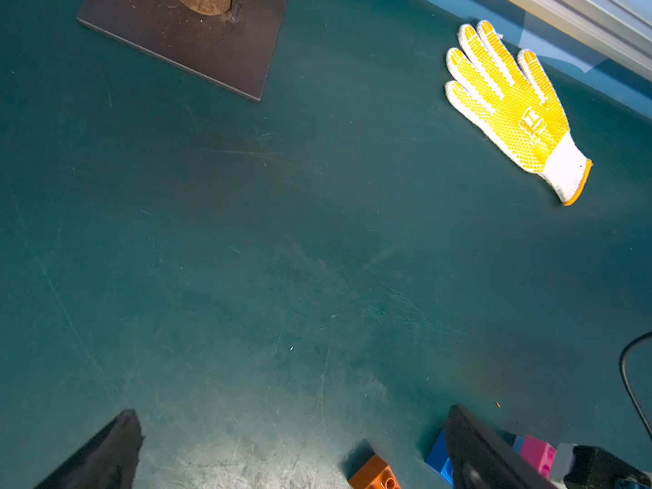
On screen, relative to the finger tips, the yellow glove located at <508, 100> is higher.
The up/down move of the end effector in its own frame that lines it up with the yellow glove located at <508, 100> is 2.2 inches up.
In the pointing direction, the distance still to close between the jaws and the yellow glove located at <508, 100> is 12.3 inches.
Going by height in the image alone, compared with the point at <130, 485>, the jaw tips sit higher.
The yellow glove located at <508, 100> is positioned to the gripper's right.
